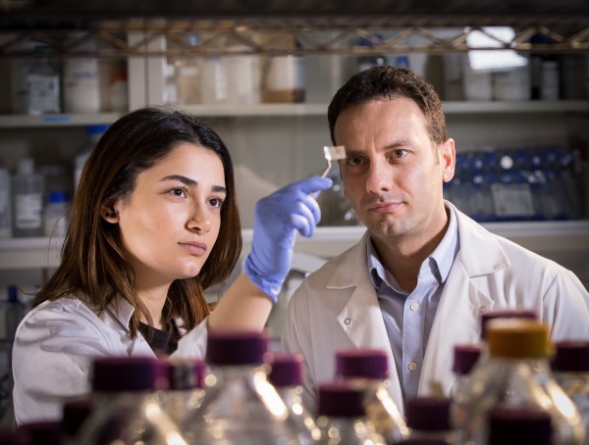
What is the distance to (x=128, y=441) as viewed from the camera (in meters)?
0.66

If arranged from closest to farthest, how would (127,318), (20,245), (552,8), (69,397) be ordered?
(552,8) < (69,397) < (127,318) < (20,245)

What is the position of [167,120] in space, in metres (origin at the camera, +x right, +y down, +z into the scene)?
(-0.25, -0.21, 1.70)

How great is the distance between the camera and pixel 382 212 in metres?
1.70

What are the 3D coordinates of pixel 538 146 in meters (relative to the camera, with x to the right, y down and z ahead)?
(0.88, -0.27, 3.05)

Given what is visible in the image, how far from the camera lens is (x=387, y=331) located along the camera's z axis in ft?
5.57

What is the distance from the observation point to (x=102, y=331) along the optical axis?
4.88 ft

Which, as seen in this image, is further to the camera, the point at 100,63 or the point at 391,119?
the point at 100,63

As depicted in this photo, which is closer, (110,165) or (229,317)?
(229,317)

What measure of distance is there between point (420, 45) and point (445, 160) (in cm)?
114

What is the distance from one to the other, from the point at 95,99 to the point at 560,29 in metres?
1.55

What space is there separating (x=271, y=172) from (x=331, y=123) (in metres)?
1.05

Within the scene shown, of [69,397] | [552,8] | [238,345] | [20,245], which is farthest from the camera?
[20,245]

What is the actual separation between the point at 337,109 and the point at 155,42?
116cm

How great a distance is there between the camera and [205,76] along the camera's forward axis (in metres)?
2.89

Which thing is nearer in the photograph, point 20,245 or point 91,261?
point 91,261

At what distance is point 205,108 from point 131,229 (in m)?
1.31

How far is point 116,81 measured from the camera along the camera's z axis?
286 centimetres

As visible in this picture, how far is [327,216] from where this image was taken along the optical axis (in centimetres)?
293

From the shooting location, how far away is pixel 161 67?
2818mm

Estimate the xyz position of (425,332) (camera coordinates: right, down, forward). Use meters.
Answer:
(0.26, 0.22, 1.66)

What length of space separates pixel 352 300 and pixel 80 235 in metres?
0.56

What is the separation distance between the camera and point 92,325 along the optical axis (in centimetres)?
148
